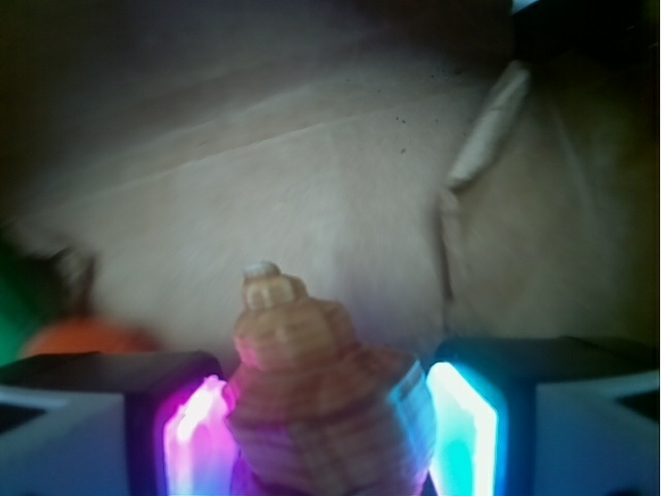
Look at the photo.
the spot at pixel [31, 295] z distance from camera (cm):
8.5
depth to the spot at pixel [564, 130] (cm):
10.0
the spot at pixel [196, 138] distance from viewpoint (cm):
10.5
depth at the spot at pixel [282, 82] (cm):
10.3
lens-to-spot at pixel [346, 172] distance (cm):
10.5
Euclidean distance the spot at pixel [282, 82] to the spot at pixel [31, 295] (cm):
9.3
